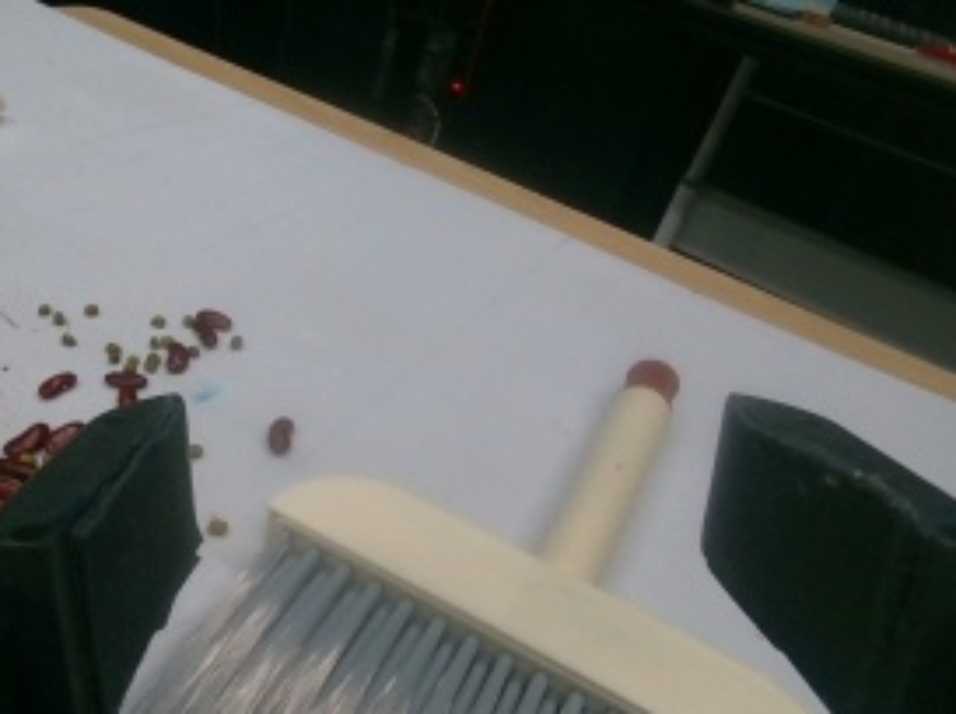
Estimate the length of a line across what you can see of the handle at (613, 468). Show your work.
True size ~ 2.1 cm
Opposite edges: (589, 456), (642, 482)
Size in pixels = sqrt((642 - 589)**2 + (482 - 456)**2) = 59 px
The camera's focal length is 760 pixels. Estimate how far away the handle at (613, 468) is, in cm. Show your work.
Distance = focal length * true size / size in pixels = 760 * 2.1 / 59 = 27.1 cm
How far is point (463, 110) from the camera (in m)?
1.89
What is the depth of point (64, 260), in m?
0.32
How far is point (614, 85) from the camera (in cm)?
165.2
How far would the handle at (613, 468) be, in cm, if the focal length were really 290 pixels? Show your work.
Distance = focal length * true size / size in pixels = 290 * 2.1 / 59 = 10.3 cm
